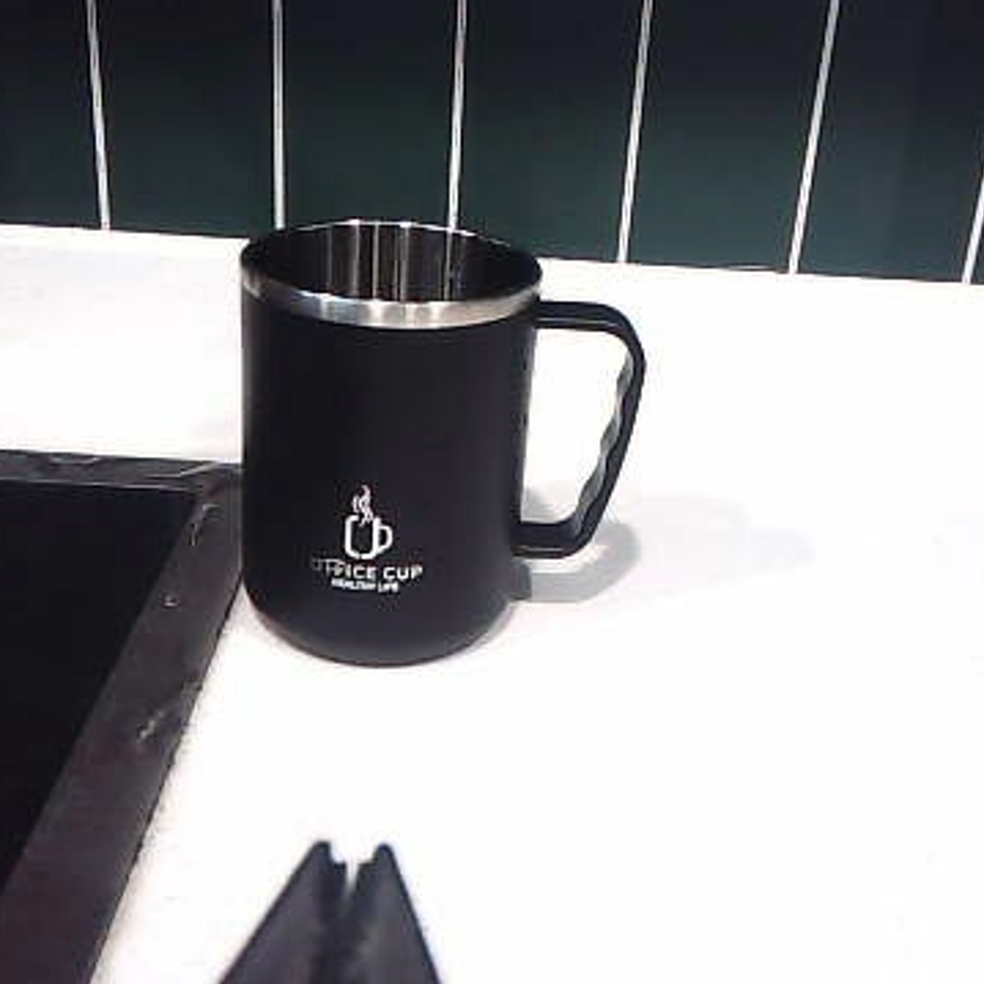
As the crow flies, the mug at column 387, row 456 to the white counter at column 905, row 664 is seventeen centimetres.
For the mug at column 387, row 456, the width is eleven centimetres.
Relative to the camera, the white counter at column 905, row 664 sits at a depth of thirty-seven centimetres.
